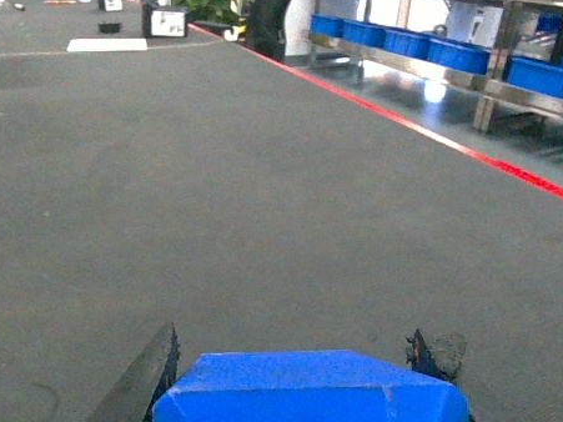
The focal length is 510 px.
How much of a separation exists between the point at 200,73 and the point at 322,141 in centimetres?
48.2

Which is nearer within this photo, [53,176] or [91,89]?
[53,176]

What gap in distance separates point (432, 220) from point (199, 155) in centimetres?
34.9

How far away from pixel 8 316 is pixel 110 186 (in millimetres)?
263

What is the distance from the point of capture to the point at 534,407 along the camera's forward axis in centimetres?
37.2

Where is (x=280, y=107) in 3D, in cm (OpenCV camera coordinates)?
(-0.3, -19.8, 98.9)

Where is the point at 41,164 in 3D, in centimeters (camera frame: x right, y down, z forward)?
(-33.8, -6.6, 70.1)

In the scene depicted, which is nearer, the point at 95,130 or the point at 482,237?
the point at 482,237

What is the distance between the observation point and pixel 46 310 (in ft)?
1.40

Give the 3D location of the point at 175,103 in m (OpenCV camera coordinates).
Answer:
(-0.207, -0.210, 0.986)

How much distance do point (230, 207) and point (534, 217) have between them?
1.238 feet

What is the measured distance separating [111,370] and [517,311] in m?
0.36

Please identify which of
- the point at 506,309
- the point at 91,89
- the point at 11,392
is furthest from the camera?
the point at 91,89

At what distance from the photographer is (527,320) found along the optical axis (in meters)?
0.46

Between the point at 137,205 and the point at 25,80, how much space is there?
65.8 centimetres

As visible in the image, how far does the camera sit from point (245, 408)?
0.215 ft

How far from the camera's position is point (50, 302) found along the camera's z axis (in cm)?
43.4

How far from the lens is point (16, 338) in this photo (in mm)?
393

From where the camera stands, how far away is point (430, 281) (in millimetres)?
503

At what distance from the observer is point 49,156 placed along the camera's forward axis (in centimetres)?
72.6

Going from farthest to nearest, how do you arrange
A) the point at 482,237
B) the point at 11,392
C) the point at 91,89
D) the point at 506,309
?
the point at 91,89, the point at 482,237, the point at 506,309, the point at 11,392

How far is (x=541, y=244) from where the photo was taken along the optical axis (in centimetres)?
58.4

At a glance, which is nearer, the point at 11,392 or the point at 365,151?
the point at 11,392
